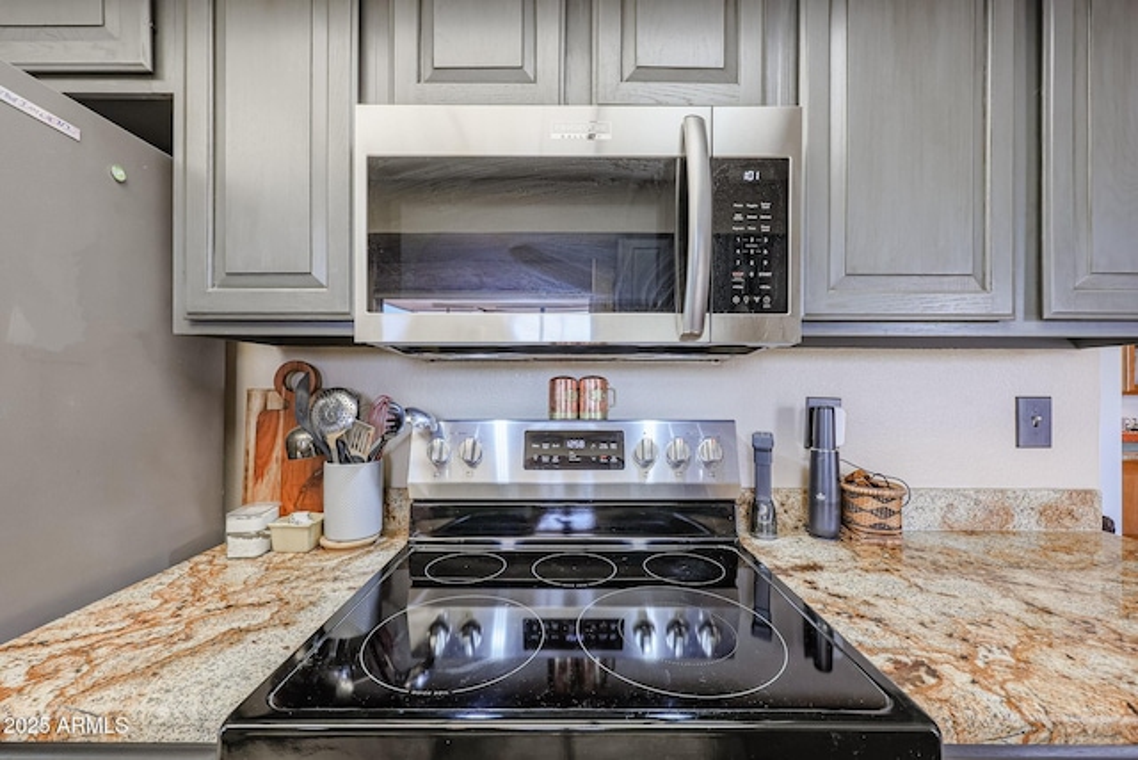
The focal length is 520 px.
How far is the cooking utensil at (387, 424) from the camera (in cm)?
114.5
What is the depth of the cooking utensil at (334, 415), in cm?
110.5
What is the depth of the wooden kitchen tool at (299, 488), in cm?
121.5
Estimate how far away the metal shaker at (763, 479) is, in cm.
118.8
